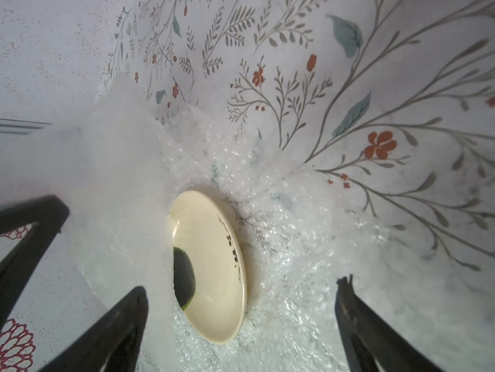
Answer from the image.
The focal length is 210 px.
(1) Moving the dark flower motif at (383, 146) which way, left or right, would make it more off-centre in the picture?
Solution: right
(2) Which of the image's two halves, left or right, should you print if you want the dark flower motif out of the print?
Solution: left
